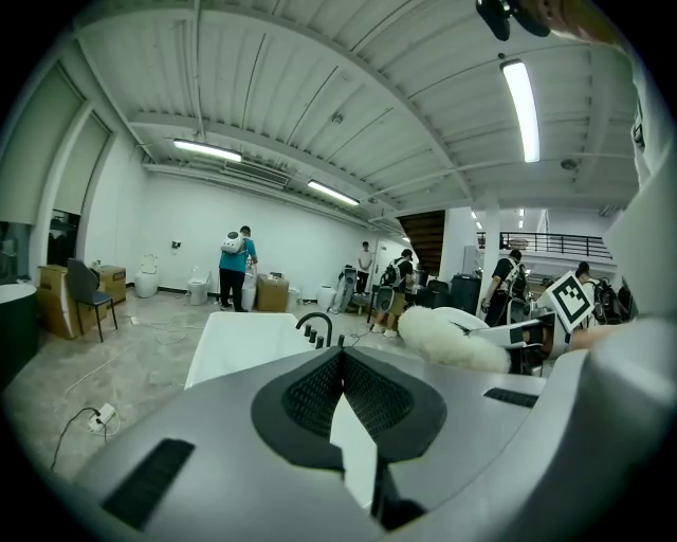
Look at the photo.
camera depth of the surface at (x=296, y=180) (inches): 126
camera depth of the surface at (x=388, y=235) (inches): 207
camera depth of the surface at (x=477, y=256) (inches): 134
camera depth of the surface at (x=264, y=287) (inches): 111
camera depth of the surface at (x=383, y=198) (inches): 128
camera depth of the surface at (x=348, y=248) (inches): 186
